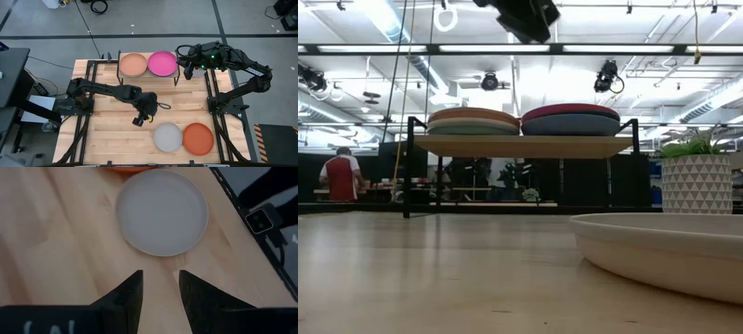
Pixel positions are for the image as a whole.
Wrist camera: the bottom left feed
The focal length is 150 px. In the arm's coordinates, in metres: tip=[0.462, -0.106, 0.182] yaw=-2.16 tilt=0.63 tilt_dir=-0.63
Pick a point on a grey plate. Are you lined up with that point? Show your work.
Grey plate: pixel (162, 211)
Spot straight below the gripper: (153, 289)
Error right in the picture ≈ 0.021 m
Error up in the picture ≈ 0.163 m
Picture right, in the arm's axes = (cos(yaw), sin(yaw)) = (cos(-2.16), sin(-2.16)) = (-0.556, -0.831)
Picture up, in the arm's axes = (-sin(yaw), cos(yaw)) = (0.831, -0.556)
Move = error right · picture right + error up · picture up = 0.021 · (-0.556, -0.831) + 0.163 · (0.831, -0.556) = (0.124, -0.108) m
New position = tip + move = (0.462, -0.106) + (0.124, -0.108) = (0.586, -0.214) m
Distance to move = √(0.124² + (-0.108)²) = 0.164 m
Lined up (within 0.02 m)? 0.164 ≥ 0.02, so no
